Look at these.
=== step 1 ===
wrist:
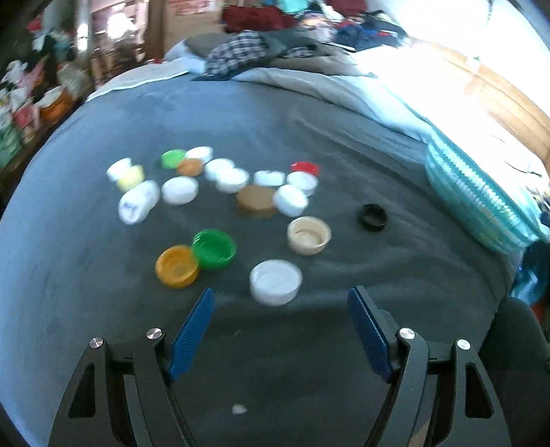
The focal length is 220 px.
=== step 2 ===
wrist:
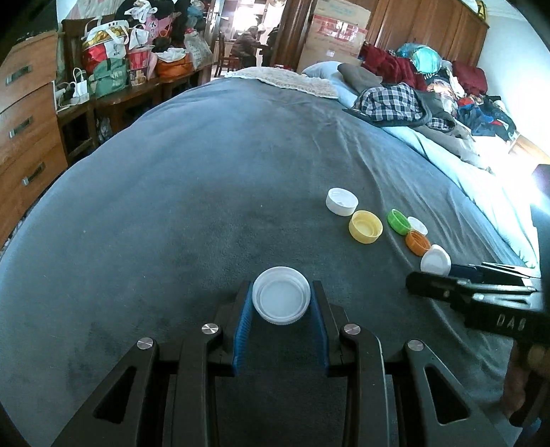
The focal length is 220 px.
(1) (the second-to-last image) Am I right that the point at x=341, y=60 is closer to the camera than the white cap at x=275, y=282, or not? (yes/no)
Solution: No.
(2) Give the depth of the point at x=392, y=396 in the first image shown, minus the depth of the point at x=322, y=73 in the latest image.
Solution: -77.0 centimetres.
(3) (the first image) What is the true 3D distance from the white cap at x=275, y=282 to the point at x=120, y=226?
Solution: Approximately 14.9 centimetres.
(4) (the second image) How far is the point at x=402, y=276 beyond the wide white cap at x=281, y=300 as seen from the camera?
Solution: Approximately 4.7 centimetres.
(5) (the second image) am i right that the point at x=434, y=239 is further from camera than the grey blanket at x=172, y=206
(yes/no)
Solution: Yes.
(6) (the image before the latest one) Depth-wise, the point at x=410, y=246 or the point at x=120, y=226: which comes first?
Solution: The point at x=120, y=226.
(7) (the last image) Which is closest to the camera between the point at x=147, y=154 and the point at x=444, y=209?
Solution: The point at x=147, y=154.
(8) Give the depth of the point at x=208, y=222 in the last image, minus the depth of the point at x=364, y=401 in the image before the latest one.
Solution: 5.7 centimetres.
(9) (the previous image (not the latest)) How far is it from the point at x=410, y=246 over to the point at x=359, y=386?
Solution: Approximately 14.6 centimetres.
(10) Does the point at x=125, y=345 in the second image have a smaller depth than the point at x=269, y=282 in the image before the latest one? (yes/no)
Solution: Yes.
